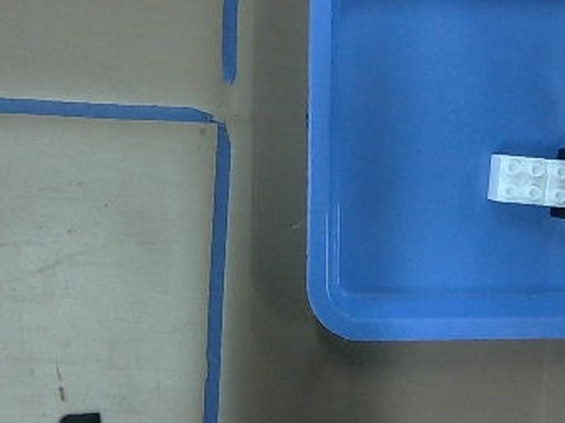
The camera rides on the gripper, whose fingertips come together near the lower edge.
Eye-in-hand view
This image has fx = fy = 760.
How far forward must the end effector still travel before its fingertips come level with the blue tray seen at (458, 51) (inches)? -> Something like 15.4 in.
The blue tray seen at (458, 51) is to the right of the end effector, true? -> Yes
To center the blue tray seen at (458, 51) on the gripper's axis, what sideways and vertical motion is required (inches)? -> Go 4.3 in right and 3.2 in up.
